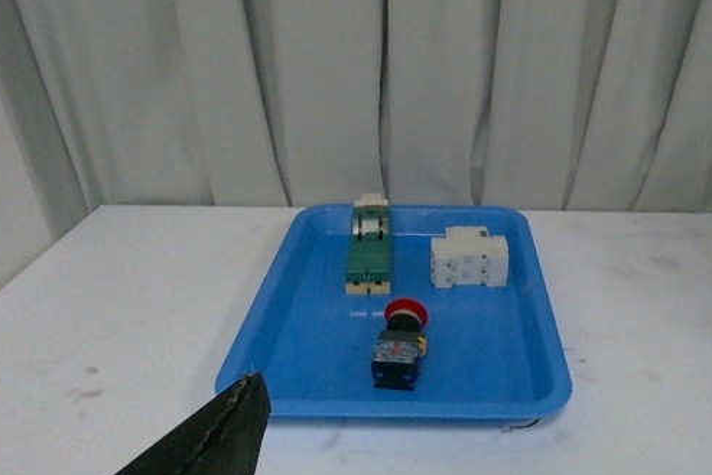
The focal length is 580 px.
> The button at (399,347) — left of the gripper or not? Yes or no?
yes
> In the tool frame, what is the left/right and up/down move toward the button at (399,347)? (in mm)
The gripper should go 41 millimetres left and 224 millimetres down.
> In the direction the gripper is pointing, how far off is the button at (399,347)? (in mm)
Around 291 millimetres forward.
